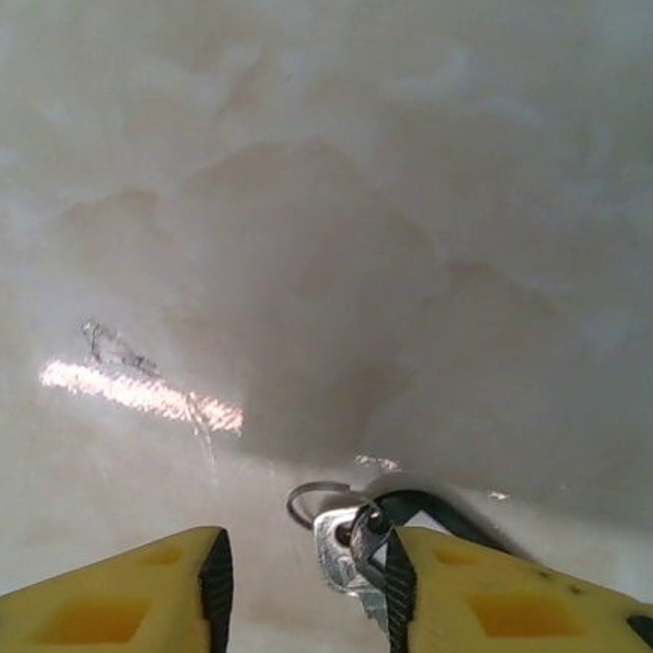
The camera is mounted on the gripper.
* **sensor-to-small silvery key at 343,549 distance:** 5 inches.
